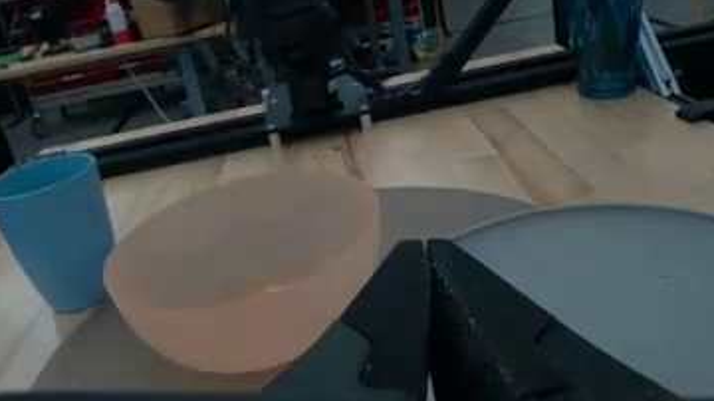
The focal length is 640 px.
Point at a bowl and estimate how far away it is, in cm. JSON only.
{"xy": [238, 272], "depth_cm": 46.8}
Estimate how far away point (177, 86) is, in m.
3.530
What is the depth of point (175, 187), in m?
0.689
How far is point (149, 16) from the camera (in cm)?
266.0
